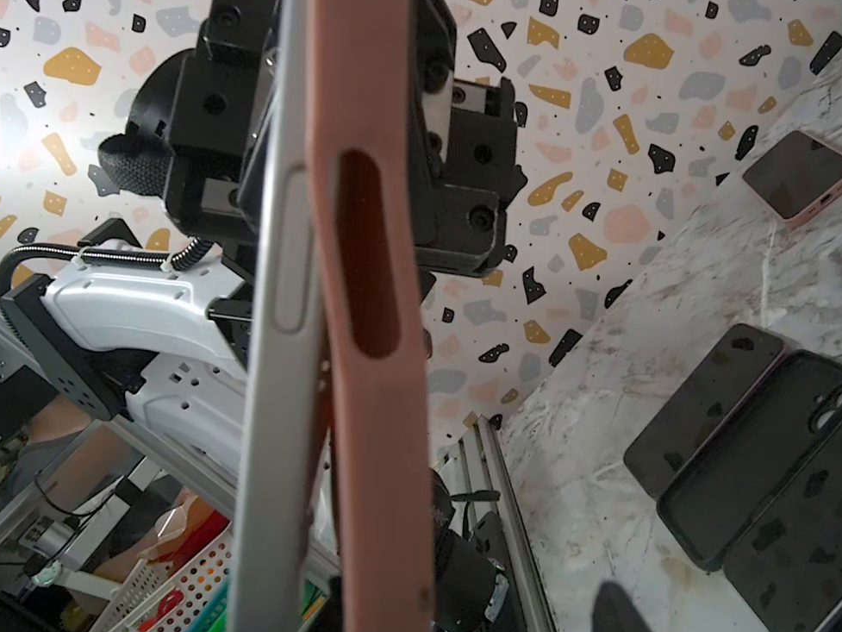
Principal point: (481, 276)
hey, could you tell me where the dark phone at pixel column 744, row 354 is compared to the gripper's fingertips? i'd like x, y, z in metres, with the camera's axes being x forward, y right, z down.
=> (0.357, 0.209, 0.003)
